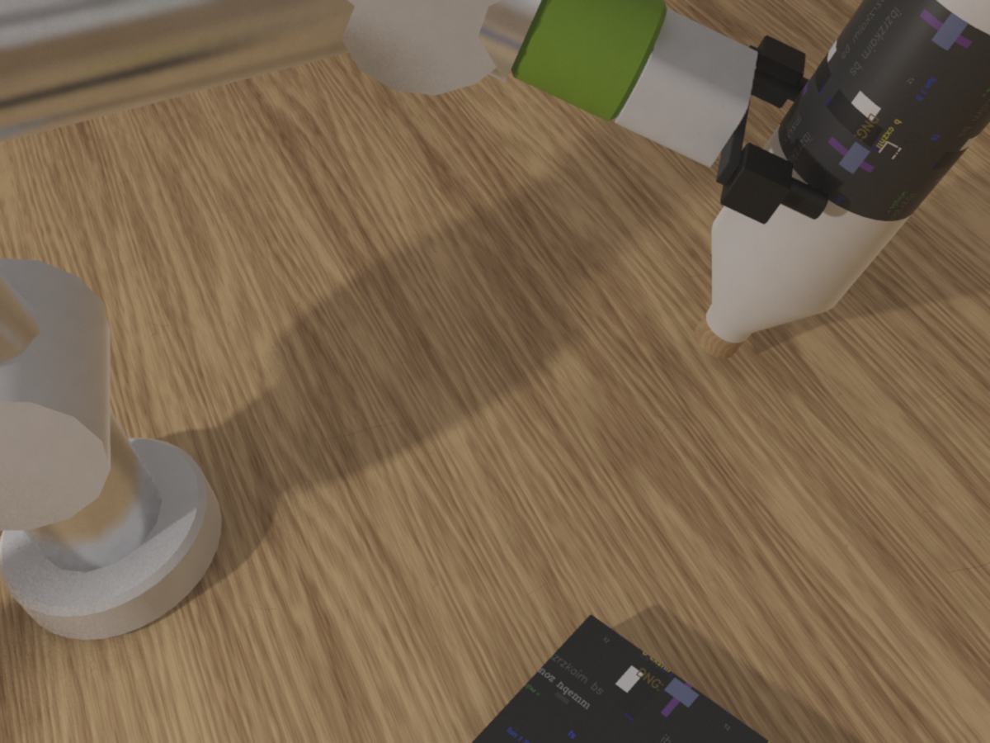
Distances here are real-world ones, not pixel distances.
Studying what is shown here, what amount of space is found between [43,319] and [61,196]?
44.5 centimetres

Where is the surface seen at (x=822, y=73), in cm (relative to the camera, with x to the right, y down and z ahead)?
(17.0, -15.4, 61.3)

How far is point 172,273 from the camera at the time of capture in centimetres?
93.1

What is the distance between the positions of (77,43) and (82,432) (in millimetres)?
193

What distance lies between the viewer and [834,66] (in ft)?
1.977

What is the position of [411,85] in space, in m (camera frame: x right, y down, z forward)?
(-0.044, -0.150, 0.623)

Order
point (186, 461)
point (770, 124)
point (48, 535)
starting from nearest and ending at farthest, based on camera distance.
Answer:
point (48, 535)
point (186, 461)
point (770, 124)

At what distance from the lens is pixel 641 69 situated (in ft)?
2.011

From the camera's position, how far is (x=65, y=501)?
632mm

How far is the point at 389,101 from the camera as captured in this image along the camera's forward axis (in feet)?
3.414

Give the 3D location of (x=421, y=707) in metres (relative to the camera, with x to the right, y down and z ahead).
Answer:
(-0.040, 0.184, 0.646)

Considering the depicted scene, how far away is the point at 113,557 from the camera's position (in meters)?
0.700

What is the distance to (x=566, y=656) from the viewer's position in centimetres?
62.4

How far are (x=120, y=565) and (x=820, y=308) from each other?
43.8 cm

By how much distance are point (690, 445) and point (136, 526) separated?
13.35 inches

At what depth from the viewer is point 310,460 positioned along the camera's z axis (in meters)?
0.778

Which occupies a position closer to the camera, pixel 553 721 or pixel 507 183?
pixel 553 721

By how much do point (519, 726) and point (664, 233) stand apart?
15.88 inches

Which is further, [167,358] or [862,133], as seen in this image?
[167,358]

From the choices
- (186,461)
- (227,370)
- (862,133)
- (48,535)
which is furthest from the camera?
(227,370)

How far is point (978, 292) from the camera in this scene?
2.559ft

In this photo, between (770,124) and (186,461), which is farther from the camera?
(770,124)

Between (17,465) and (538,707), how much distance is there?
29.4 cm
